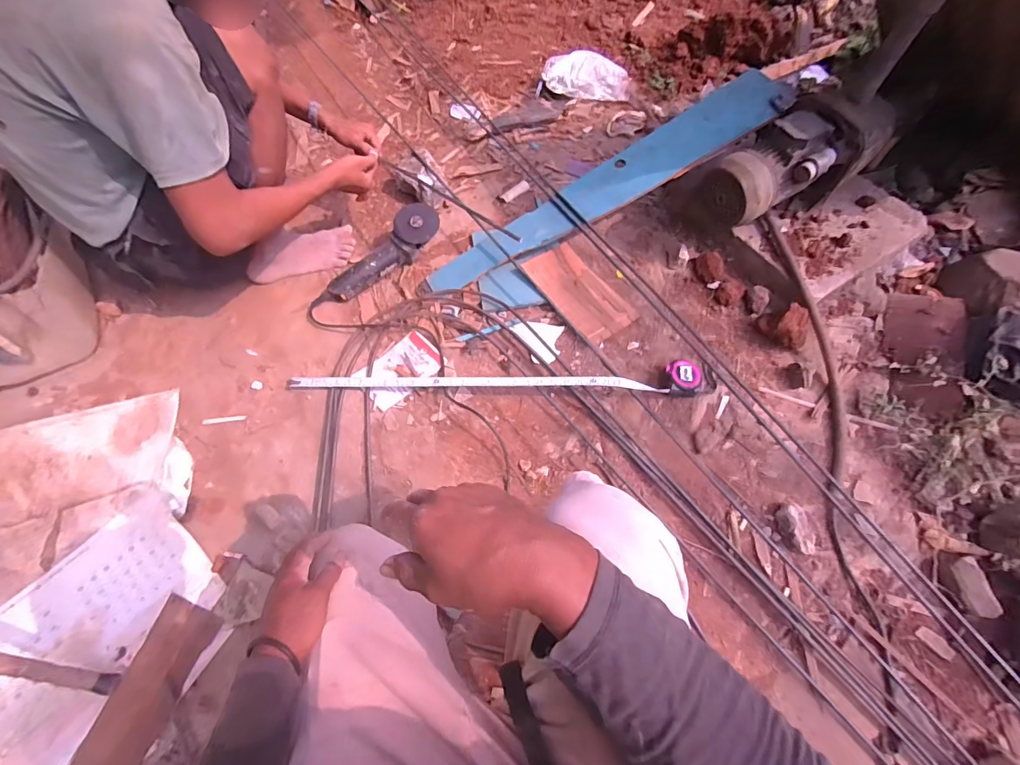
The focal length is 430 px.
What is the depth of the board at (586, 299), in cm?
95.2
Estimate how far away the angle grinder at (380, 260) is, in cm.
100.1
